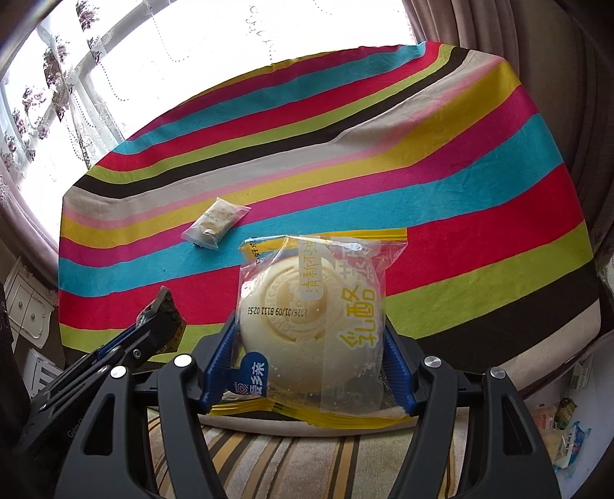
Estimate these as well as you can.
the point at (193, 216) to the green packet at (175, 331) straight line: 25.9 cm
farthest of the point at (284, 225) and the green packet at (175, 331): The point at (284, 225)
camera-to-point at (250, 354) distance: 8.7 cm
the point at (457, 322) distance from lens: 15.1 cm
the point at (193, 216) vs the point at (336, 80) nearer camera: The point at (193, 216)
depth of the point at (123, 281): 30.0 cm
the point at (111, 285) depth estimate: 30.6 cm
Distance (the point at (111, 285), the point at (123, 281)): 4.2 cm
